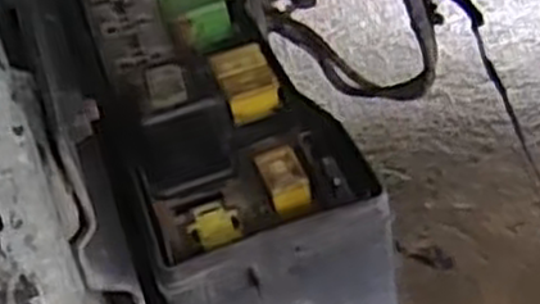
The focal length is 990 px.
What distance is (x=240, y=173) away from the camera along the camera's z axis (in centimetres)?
39.2

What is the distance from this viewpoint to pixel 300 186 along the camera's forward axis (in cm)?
36.5

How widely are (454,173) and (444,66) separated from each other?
10.72 inches

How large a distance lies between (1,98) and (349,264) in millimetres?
190

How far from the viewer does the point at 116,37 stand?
1.601 feet

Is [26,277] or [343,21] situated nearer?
[26,277]

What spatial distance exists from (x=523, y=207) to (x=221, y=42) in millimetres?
863

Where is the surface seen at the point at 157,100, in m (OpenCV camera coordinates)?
(-0.041, -0.019, 0.370)

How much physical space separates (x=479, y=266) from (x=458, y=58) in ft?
1.680

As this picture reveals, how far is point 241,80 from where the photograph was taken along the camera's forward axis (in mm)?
398

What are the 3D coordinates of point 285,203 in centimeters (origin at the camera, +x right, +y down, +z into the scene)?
(0.6, 1.9, 36.6)

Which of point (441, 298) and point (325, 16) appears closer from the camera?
point (441, 298)

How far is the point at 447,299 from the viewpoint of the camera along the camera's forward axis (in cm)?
110.6

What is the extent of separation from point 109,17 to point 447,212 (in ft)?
2.572

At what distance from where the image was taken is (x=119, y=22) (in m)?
0.502

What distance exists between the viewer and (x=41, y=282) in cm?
21.1

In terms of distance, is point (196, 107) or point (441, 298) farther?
point (441, 298)

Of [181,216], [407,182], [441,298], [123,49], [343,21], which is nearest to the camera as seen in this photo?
[181,216]

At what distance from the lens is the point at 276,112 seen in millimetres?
406

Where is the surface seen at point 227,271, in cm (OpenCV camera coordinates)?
(-1.4, 4.1, 34.6)

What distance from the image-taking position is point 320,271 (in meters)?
0.362

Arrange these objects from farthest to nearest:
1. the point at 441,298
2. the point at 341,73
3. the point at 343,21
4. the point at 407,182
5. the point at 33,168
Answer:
the point at 343,21 → the point at 407,182 → the point at 441,298 → the point at 341,73 → the point at 33,168
